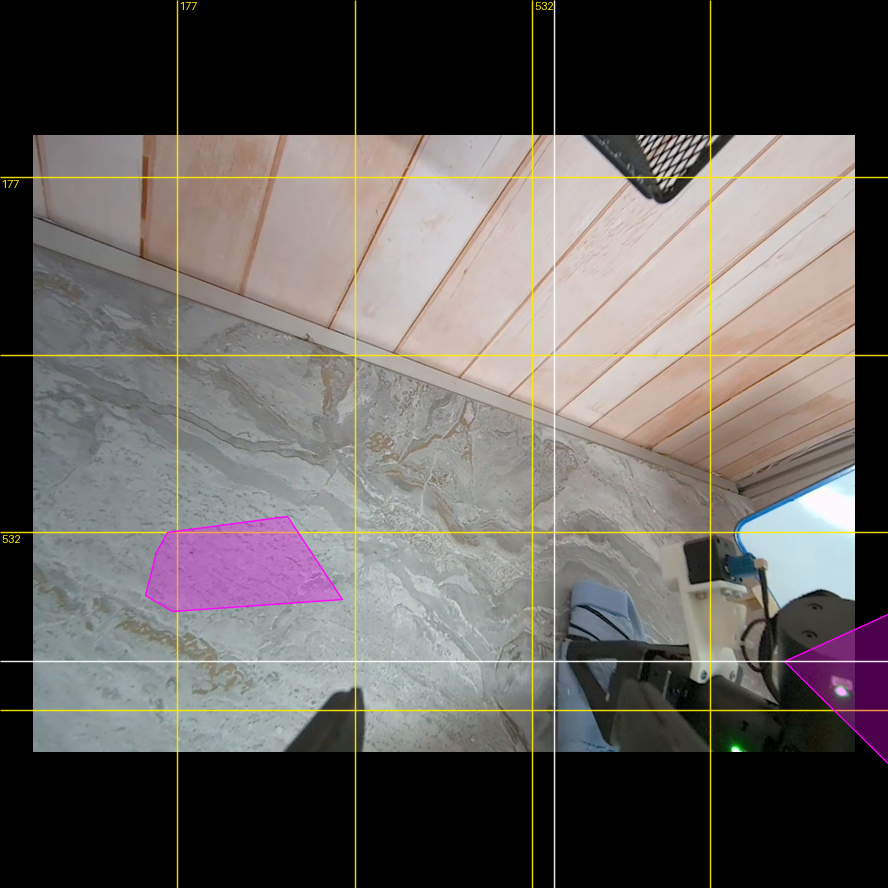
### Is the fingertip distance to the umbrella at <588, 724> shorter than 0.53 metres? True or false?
true

